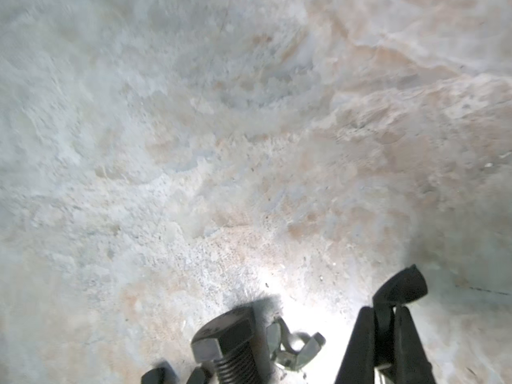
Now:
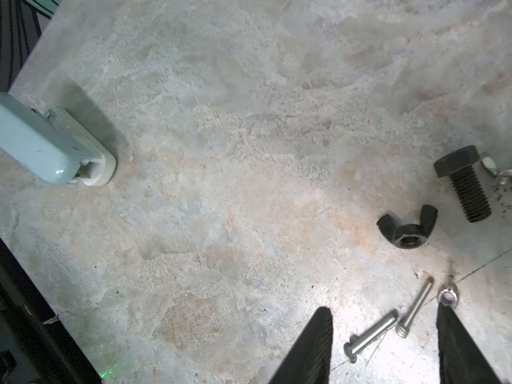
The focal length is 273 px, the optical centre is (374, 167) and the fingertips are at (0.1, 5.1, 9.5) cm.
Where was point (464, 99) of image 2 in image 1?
[267, 238]
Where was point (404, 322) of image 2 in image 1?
out of view
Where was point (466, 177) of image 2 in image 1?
[238, 357]
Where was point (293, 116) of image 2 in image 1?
[81, 209]
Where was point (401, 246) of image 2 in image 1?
out of view
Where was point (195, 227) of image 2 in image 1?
out of view
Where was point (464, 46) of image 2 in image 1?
[278, 166]
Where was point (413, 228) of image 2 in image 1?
out of view
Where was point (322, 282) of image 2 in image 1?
out of view
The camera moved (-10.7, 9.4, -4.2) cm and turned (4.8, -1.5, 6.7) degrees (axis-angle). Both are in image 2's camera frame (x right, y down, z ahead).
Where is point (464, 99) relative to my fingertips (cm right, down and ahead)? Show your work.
In image 1: (267, 238)
Lens distortion: small
Without the rotation = (267, 238) rotated by (-4.8, 1.5, -6.7) degrees = (283, 274)
Shift in x = 283 - 464 = -181 px
Pixels from centre = 283 - 374 = -91 px
Depth = (focal length * move right - pixels from centre * move ahead) / shift = (273 * (-10.7) - (-91) * (-4.2)) / (-181) = (-2921.1 - 382.2) / (-181) = -3303.3 / (-181) = 18.3 cm
Right of the camera: about 6.0 cm
Down from the camera: about -4.2 cm
From the fingertips = (right, down, depth) - fingertips = (6.0, -4.2, 18.3) - (0.1, 5.1, 9.5) = (5.9, -9.3, 8.8) cm
Between the fingers? no
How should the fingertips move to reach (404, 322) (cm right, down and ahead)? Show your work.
In image 1: out of view, so can't triangulate
Depth: about 17.0 cm
Right of the camera: about 1.9 cm
Down from the camera: about 9.0 cm
From the fingertips = (right, down, depth) - fingertips = (1.9, 9.0, 17.0) - (0.1, 5.1, 9.5) = (1.8, 3.9, 7.5) cm
Between the fingers? no
